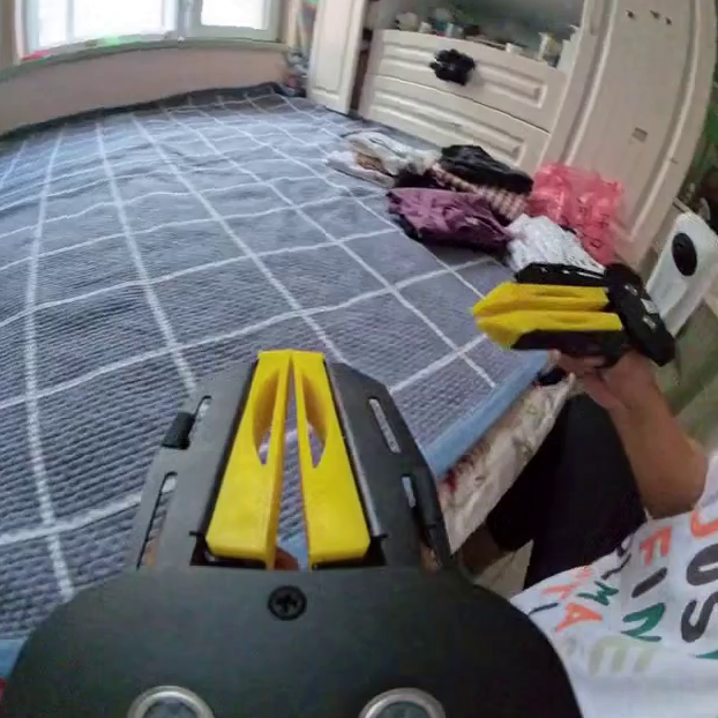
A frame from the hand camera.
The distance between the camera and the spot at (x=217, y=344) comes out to 37.5 centimeters.
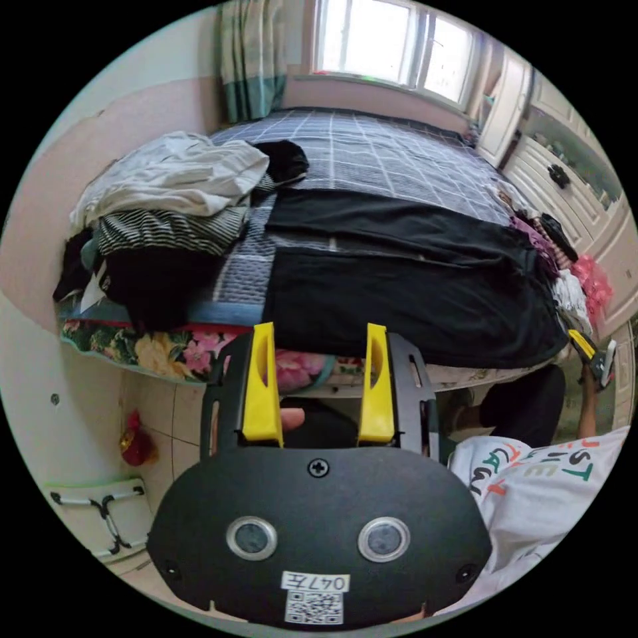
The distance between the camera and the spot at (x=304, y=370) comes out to 26.2 centimeters.
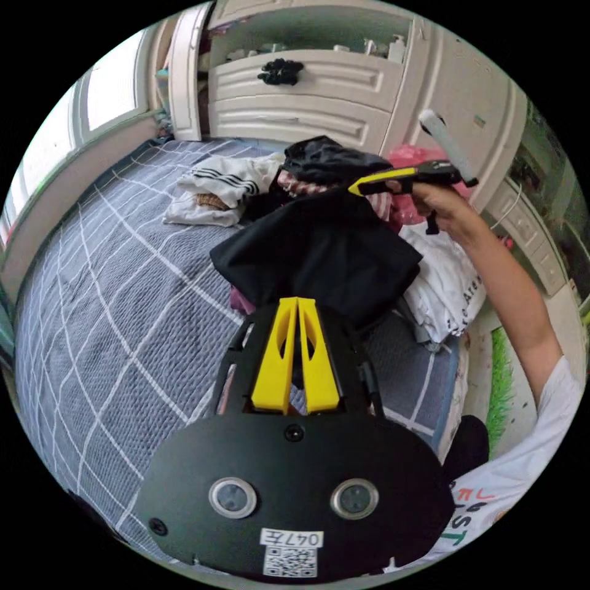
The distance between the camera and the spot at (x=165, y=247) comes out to 34.0 centimeters.
